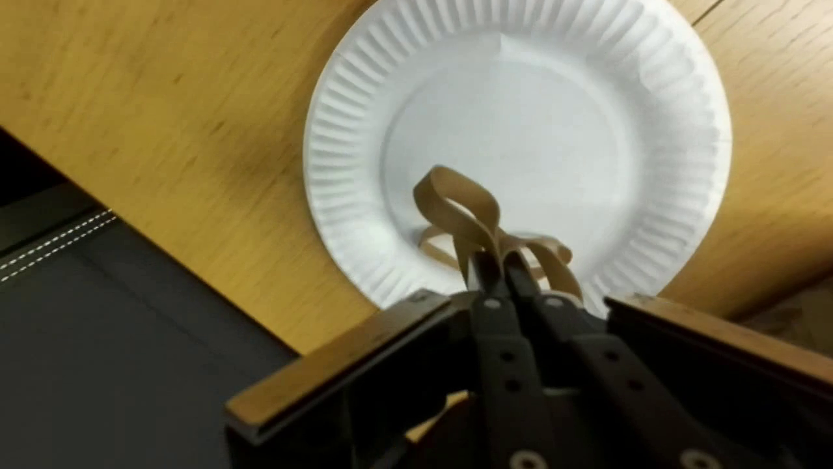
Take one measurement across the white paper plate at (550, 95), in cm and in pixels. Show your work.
Real span ≈ 22.3 cm
Opposite edges: (304, 158), (729, 158)
Apparent span = 729 - 304 = 425 px
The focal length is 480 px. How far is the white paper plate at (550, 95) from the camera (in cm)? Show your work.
Depth = focal length · real span / apparent span = 480 · 22.3 / 425 = 25.2 cm
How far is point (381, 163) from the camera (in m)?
0.283
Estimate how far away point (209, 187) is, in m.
0.311
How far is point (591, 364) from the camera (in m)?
0.091
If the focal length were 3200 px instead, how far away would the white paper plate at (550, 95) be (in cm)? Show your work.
Depth = focal length · real span / apparent span = 3200 · 22.3 / 425 = 167.9 cm
